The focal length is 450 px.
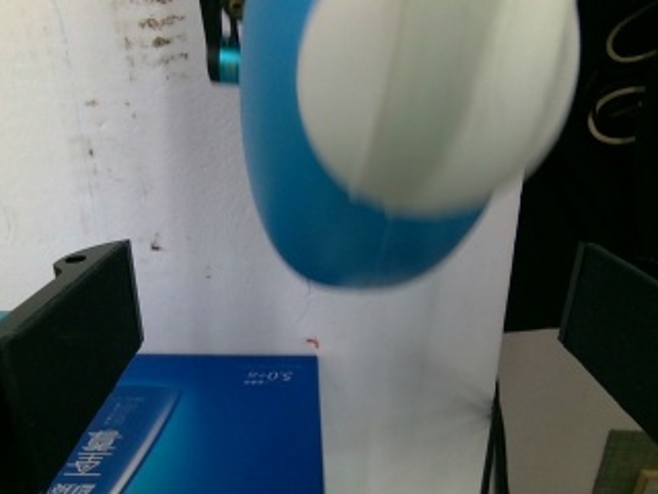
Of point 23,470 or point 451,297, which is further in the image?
point 451,297

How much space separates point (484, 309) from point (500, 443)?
4.84 inches

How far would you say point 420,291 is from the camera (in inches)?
13.18

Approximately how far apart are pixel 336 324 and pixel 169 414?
13.2cm

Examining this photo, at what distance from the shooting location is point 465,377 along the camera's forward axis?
14.17 inches

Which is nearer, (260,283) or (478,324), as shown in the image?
(260,283)

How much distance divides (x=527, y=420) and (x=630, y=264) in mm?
1264

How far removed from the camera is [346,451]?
37.3cm

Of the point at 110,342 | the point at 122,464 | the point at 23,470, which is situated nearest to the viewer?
the point at 23,470

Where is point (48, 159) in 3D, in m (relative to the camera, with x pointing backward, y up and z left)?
(-0.290, 0.059, 0.188)

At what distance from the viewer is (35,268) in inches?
12.25

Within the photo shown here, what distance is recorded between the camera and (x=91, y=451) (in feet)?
0.777

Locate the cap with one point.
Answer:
[430,101]

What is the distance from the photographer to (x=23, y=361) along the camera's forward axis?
61 millimetres

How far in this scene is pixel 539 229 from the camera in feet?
1.327

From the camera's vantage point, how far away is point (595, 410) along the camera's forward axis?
1.185 m

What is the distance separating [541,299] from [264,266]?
10.33 inches

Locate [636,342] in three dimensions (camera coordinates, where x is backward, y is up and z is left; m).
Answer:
(-0.081, -0.017, -0.055)
